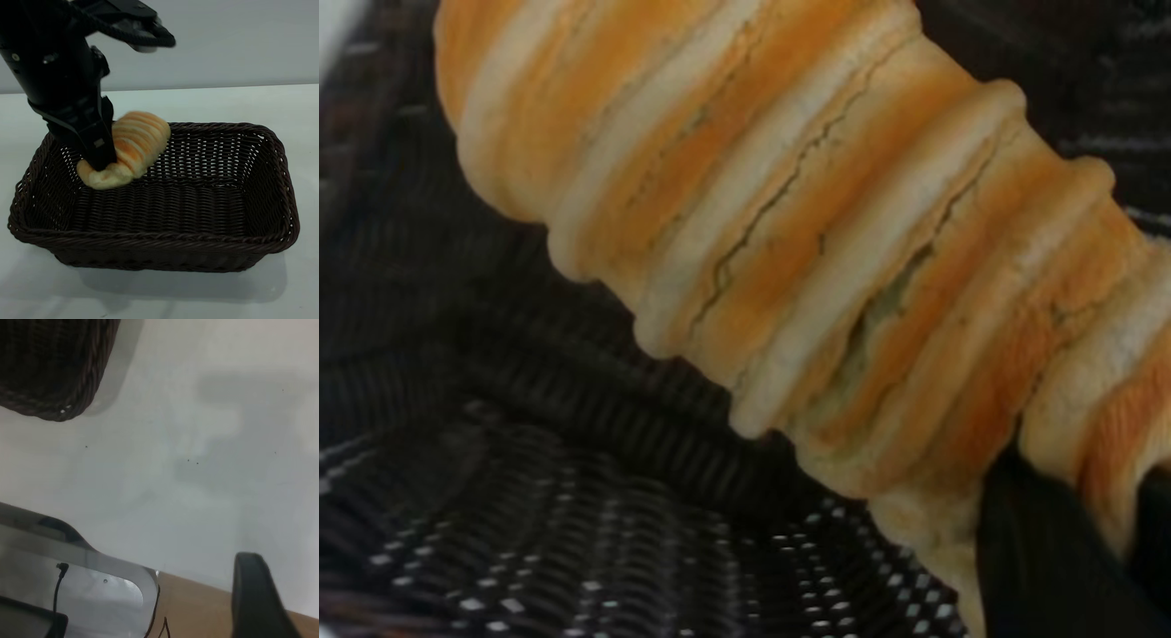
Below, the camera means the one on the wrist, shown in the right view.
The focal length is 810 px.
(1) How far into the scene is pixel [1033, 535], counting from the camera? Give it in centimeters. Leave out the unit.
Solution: 10.1
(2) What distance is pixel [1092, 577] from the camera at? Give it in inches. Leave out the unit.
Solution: 3.7
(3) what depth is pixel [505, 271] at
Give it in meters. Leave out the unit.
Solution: 0.276
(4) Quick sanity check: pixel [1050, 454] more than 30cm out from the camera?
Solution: no
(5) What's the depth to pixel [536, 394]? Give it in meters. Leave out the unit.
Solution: 0.283
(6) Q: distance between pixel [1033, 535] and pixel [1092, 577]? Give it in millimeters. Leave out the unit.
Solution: 10
